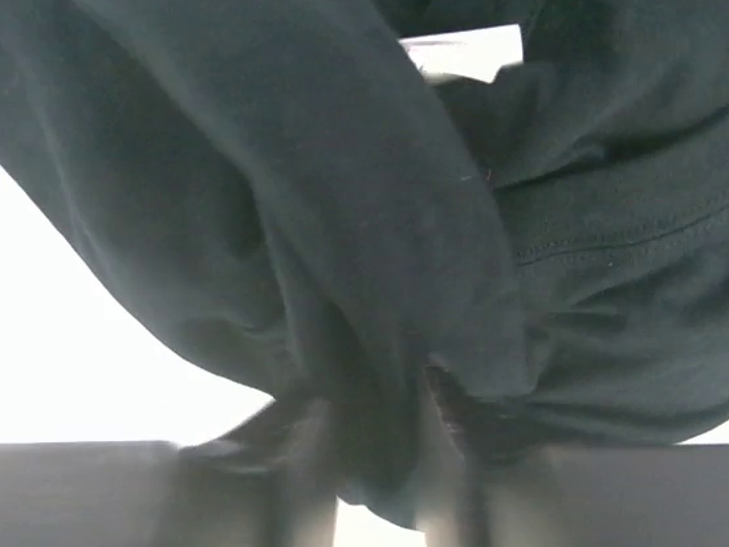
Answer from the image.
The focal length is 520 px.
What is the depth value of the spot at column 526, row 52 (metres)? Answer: 0.122 metres
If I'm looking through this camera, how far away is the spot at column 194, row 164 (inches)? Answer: 5.0 inches
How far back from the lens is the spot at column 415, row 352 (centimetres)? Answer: 11.8 centimetres
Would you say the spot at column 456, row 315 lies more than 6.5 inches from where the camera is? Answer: no
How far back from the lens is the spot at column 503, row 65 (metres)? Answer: 0.122 metres
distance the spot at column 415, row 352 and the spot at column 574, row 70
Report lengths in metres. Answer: 0.075 metres
